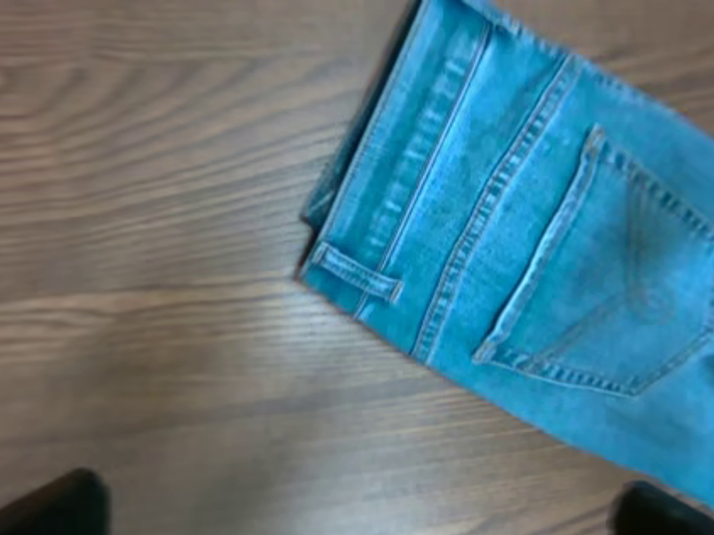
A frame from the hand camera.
To separate the denim located at (559, 244) from the gripper, is it good advice to move the denim located at (559, 244) toward the camera image's right?
yes
Suppose two grippers wait at opposite side edges of the image. Which one, left or right, has the longer reach to the denim located at (559, 244)?
left
If the hand sits mid-frame, which side of it, right or left, has more room to spare because of the pocket located at (608, 314)?
left
